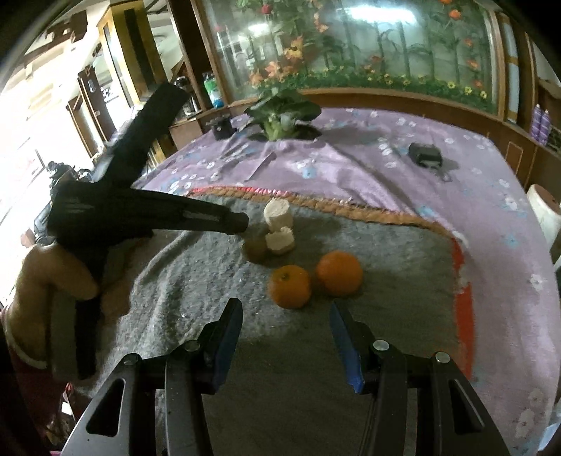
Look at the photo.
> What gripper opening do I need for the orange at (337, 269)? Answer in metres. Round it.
around 0.03 m
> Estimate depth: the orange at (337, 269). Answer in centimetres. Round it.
around 15 cm
